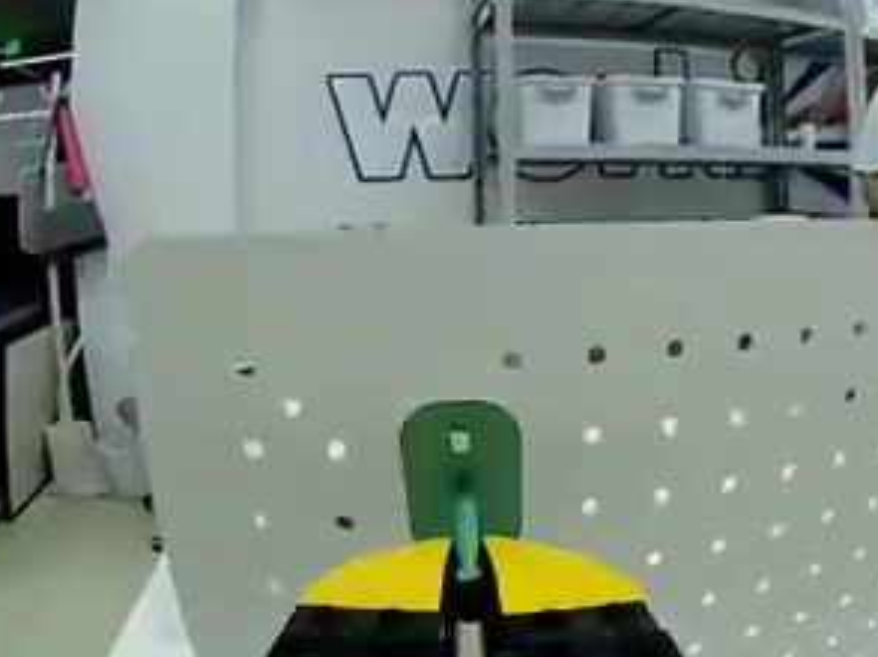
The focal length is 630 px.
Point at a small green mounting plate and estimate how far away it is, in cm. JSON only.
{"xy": [461, 446], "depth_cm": 11.9}
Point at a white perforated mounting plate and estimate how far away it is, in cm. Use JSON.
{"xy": [861, 446], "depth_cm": 19.7}
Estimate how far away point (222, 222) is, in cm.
223.7
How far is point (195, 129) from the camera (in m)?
2.20
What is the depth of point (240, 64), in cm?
246.2
